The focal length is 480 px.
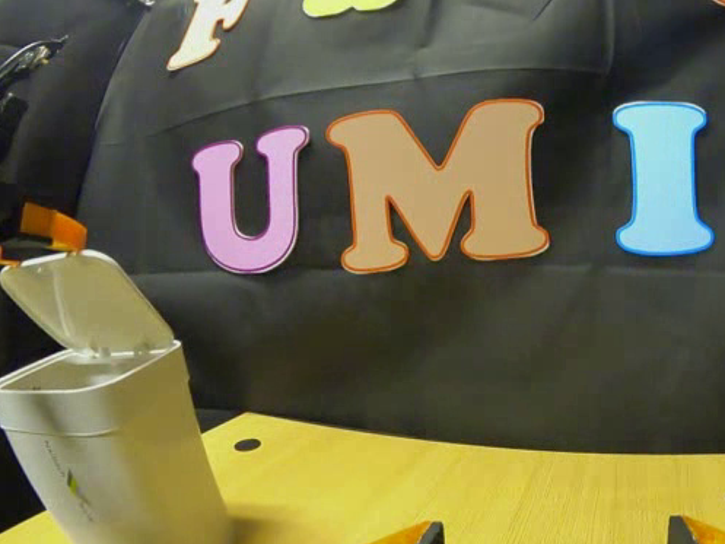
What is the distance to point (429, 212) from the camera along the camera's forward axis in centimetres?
77.9

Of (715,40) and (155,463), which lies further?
(715,40)

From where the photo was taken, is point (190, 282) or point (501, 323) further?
point (190, 282)

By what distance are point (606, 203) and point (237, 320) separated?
731 millimetres

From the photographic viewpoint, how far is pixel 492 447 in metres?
0.76

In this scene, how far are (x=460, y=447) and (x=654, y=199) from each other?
55.6 cm

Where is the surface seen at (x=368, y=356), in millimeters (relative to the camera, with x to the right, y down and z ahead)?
(9, 167, 849)

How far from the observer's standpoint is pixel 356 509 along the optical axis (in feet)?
1.90

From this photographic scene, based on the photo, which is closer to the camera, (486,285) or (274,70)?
(486,285)

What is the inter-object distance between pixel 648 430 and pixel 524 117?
61.1 centimetres

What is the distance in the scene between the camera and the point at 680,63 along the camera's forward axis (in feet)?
1.90

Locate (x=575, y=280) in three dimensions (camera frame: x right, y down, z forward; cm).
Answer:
(31.8, 0.8, 67.3)

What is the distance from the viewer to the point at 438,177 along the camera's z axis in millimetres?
770

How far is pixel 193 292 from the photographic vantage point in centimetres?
99.9

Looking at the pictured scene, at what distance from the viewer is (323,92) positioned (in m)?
0.86

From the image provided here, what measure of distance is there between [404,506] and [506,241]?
1.542ft

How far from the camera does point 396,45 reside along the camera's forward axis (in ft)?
2.62

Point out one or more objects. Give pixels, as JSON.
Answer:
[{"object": "white desktop bin", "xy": [117, 473]}]
